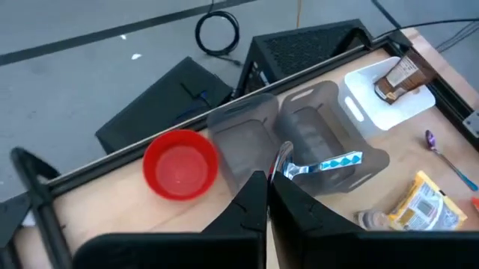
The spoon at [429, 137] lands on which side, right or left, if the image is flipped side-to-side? left
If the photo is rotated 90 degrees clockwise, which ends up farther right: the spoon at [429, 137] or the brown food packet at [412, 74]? the brown food packet
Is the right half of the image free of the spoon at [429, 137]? no
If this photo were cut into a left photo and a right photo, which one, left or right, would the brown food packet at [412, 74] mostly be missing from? left
